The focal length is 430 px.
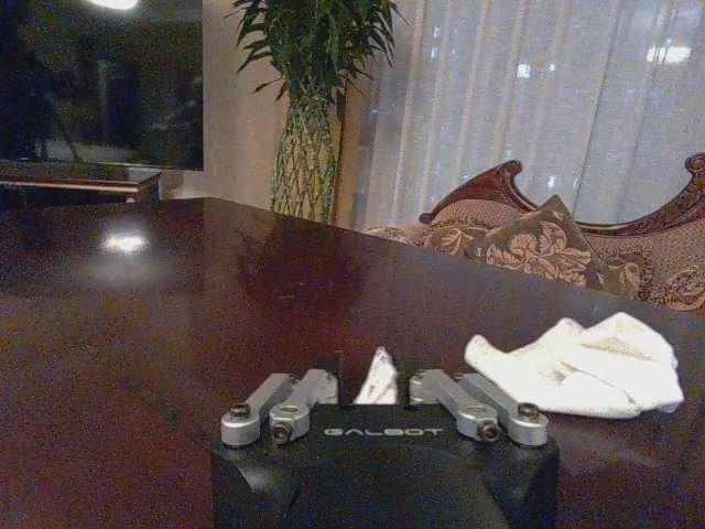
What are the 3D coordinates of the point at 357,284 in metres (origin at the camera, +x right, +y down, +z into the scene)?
(0.009, 0.016, 0.388)

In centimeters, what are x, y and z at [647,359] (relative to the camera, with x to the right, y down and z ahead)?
(15.2, 4.7, 21.7)

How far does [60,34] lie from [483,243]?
201.9 cm

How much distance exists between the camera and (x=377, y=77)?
8.555 ft

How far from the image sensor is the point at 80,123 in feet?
6.64

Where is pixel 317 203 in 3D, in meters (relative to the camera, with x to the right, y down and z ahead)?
(-0.149, -0.317, 2.146)

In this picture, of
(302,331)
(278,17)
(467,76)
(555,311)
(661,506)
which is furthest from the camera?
(467,76)

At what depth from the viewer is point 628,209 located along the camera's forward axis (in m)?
1.97

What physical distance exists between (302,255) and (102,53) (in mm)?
2089

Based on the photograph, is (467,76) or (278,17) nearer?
(278,17)

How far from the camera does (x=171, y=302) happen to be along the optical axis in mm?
314

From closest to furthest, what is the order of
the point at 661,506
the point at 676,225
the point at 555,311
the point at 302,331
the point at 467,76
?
the point at 661,506 < the point at 302,331 < the point at 555,311 < the point at 676,225 < the point at 467,76

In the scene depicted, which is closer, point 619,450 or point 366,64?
point 619,450

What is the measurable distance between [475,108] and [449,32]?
437mm

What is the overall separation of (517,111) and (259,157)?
164.4 cm

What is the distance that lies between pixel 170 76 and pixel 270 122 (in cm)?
87.7

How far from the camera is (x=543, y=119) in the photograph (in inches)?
83.06

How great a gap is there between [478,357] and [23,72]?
234.4 centimetres

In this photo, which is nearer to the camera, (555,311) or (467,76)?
(555,311)

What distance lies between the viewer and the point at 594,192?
2040mm

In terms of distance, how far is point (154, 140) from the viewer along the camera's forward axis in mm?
2174

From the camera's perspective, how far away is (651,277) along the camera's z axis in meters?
1.30

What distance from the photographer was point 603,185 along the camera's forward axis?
2.01 meters
